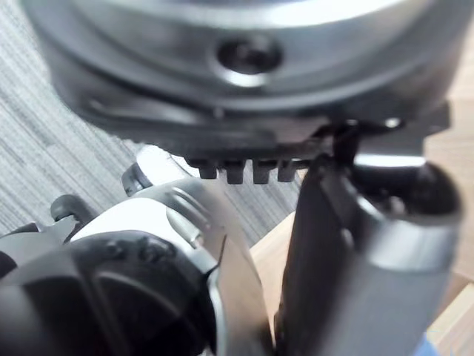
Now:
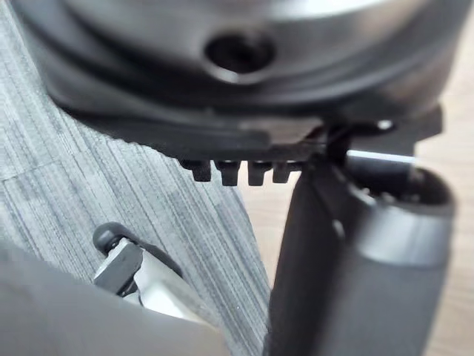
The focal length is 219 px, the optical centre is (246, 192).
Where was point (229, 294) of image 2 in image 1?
hidden
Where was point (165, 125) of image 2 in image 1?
on the gripper
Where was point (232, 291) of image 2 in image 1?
hidden
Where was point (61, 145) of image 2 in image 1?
hidden
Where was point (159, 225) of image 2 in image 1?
hidden
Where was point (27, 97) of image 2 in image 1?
out of view
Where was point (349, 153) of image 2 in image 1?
moved
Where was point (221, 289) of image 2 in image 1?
hidden
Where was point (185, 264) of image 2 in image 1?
hidden
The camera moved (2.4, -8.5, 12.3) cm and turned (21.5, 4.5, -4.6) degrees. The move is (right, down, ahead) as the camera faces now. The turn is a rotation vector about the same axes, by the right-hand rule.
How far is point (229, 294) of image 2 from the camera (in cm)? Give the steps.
In image 1: hidden, so can't triangulate
Estimated depth ≈ 50.2 cm
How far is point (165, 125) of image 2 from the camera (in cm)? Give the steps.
In image 1: it moves with the camera, so can't triangulate
Estimated depth ≈ 5.5 cm
